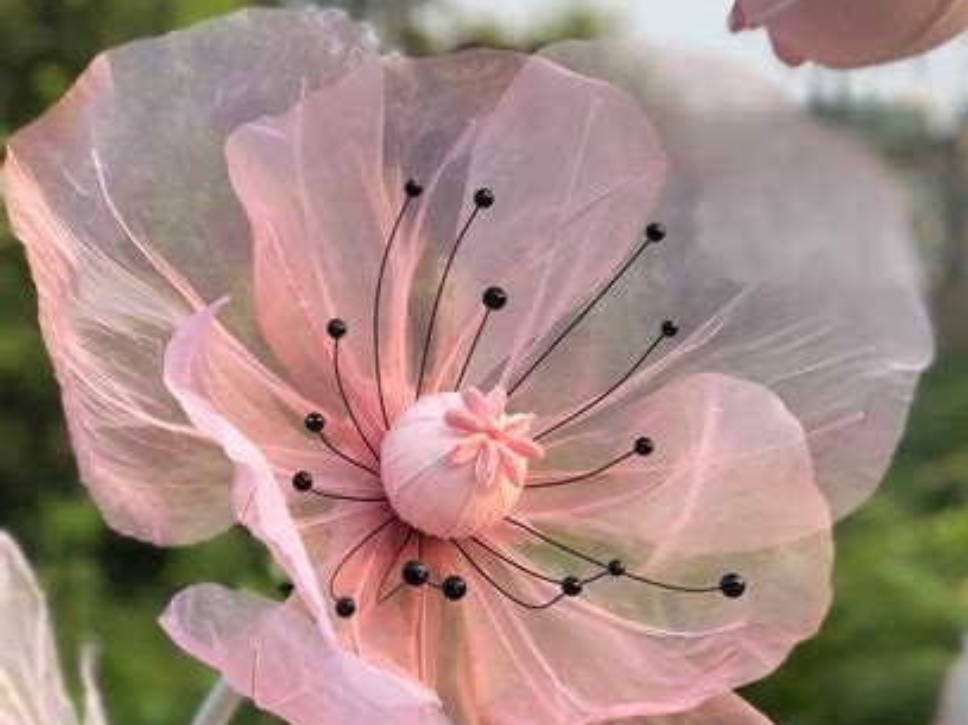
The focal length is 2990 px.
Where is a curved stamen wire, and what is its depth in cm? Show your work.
Position in the image: (379, 291)
Endpoints: (384, 426), (407, 181)
Apparent span = √((407 - 384)² + (426 - 181)²) = 246 px
Real span ≈ 11.3 cm
Distance from the camera = focal length × real span / apparent span = 2990 × 11.3 / 246 = 137.3 cm
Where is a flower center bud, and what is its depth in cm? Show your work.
Position in the image: (457, 462)
Endpoints: (391, 505), (531, 414)
Apparent span = √((531 - 391)² + (505 - 414)²) = 167 px
Real span ≈ 7.4 cm
Distance from the camera = focal length × real span / apparent span = 2990 × 7.4 / 167 = 132.5 cm
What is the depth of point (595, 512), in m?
1.40
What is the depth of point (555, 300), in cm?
139.8
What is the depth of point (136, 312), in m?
1.34
